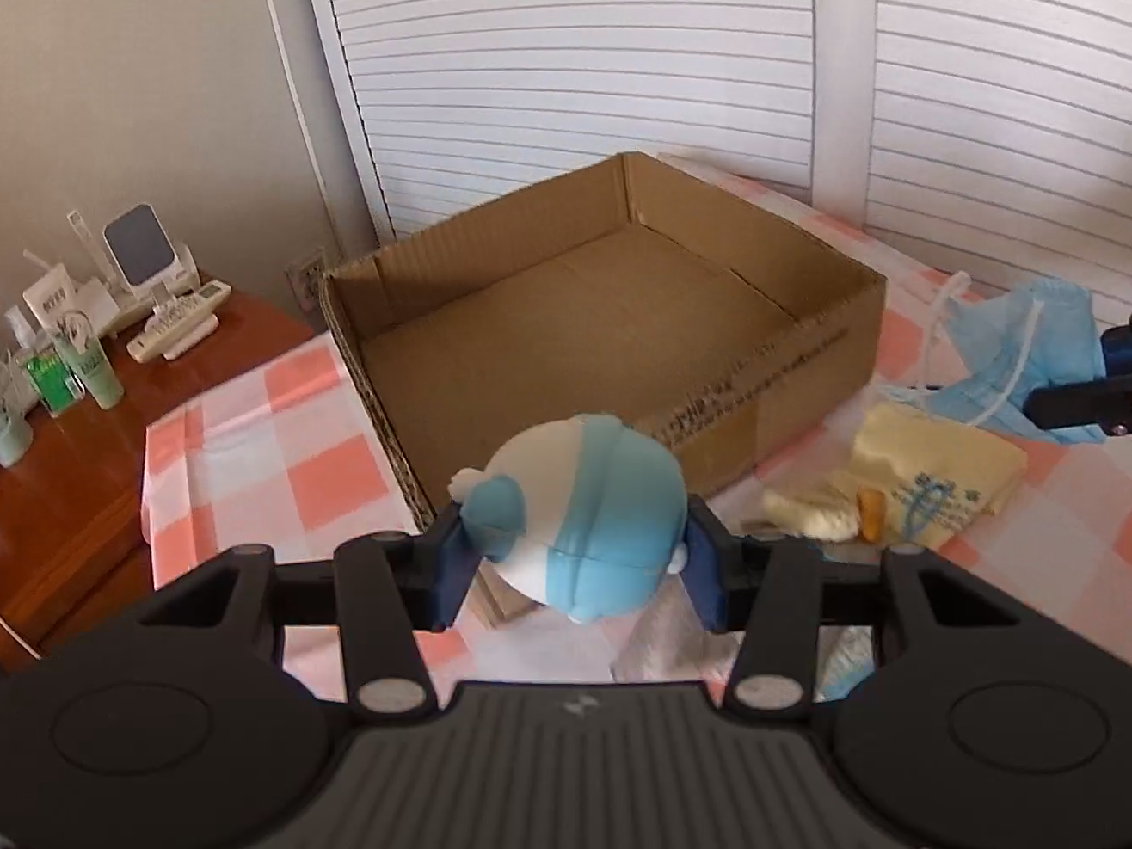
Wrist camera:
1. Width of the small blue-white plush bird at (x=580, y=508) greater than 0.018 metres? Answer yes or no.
Yes.
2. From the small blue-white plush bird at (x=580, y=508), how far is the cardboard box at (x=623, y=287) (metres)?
0.330 metres or so.
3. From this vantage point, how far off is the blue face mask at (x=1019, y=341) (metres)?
Close to 0.165 metres.
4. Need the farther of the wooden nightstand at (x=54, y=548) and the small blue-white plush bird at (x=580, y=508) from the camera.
The wooden nightstand, it's more distant.
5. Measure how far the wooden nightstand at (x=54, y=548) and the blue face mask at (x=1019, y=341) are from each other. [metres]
0.653 metres or so.
